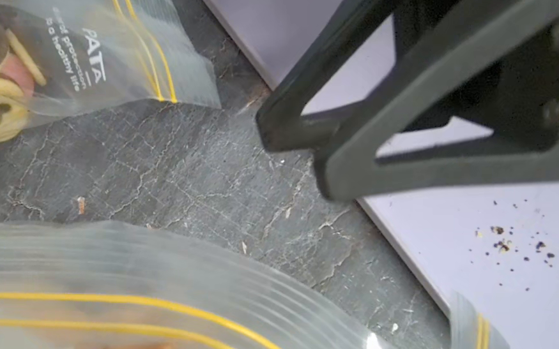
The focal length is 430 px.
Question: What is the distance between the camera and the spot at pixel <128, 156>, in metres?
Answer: Depth: 0.228 m.

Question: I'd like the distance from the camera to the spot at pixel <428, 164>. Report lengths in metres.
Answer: About 0.134 m from the camera.

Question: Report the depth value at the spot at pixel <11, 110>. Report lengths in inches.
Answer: The spot at pixel <11, 110> sits about 7.1 in away.

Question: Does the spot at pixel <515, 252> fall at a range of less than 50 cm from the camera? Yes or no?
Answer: yes

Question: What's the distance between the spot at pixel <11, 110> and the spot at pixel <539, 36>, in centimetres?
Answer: Around 18.9 cm.

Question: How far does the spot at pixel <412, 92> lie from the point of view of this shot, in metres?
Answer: Maybe 0.125 m.

